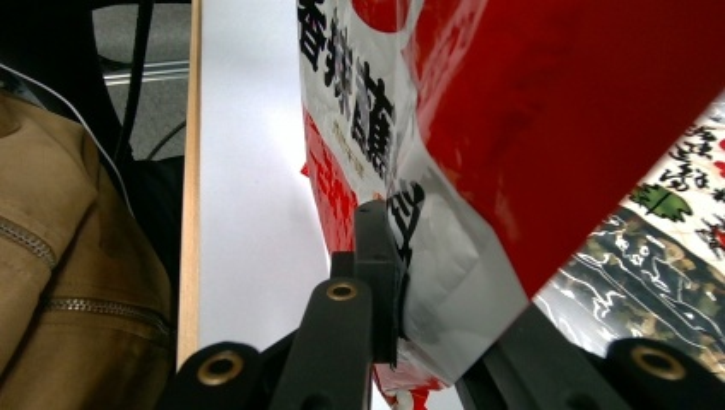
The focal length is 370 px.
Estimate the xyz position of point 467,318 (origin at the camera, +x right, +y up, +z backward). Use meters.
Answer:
(0.017, -0.019, -0.061)

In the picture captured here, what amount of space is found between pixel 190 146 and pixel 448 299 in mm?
251

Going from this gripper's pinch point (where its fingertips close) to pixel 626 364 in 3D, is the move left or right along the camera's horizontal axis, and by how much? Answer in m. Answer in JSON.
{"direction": "right", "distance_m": 0.029}

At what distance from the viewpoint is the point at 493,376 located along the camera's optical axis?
2.34 inches

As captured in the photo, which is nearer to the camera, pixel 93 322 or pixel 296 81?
pixel 93 322

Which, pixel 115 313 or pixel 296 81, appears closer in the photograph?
pixel 115 313

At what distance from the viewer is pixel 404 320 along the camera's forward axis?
0.264 ft

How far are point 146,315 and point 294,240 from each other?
10.8 cm

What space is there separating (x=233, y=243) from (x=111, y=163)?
0.555ft

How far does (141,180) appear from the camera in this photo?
33.7 cm

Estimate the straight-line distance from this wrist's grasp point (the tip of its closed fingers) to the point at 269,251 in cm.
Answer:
12.3

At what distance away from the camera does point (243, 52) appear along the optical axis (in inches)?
11.97

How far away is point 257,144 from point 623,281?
230 millimetres

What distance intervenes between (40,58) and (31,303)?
0.25 m

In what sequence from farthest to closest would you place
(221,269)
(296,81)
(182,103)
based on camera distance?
(182,103), (296,81), (221,269)

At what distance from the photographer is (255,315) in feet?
0.65

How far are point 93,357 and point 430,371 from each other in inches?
7.80

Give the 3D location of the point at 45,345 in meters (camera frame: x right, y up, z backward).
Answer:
(-0.156, -0.069, -0.182)

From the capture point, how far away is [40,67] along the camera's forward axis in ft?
1.04

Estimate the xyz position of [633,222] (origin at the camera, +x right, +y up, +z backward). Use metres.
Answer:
(0.145, -0.010, -0.197)

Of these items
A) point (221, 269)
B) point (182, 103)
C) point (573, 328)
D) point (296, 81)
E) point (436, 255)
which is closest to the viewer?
point (436, 255)

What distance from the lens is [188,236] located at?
9.02 inches

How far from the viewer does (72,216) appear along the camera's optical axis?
210mm

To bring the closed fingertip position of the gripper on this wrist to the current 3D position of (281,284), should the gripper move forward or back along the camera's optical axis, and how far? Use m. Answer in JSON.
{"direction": "forward", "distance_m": 0.094}

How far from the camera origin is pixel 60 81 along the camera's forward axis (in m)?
0.33

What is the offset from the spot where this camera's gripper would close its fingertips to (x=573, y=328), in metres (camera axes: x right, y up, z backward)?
(0.099, -0.056, -0.075)
